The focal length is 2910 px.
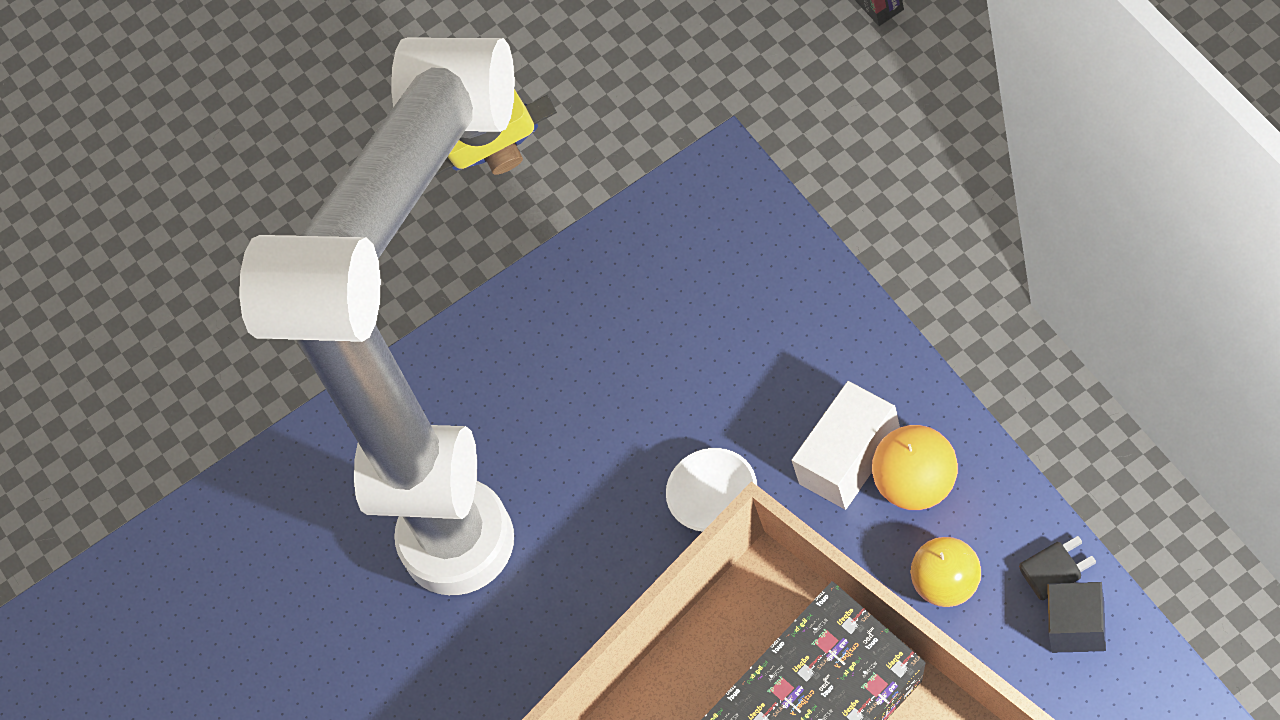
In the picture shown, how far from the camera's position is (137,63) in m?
3.890

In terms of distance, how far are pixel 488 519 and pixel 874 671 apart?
391 mm

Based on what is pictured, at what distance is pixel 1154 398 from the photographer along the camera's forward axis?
3243mm

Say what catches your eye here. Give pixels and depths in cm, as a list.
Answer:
- box (844, 445): 254.4 cm
- plug (1053, 567): 248.7 cm

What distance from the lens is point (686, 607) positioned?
8.342ft

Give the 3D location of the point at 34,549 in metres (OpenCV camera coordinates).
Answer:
(-0.741, 0.232, 3.567)

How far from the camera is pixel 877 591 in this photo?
2.447 meters

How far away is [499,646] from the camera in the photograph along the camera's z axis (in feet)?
8.438

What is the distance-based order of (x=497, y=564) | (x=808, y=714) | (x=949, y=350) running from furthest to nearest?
(x=949, y=350)
(x=497, y=564)
(x=808, y=714)

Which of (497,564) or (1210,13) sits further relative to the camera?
(1210,13)

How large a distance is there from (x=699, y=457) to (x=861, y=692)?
296mm

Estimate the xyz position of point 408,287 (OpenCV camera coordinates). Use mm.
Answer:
(-289, -91, 3644)

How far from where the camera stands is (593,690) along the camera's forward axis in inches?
98.38

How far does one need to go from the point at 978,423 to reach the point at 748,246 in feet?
0.945

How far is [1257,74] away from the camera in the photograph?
3558 millimetres

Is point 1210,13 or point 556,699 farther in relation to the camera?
point 1210,13

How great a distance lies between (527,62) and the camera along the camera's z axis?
3771mm

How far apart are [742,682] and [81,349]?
5.003 feet
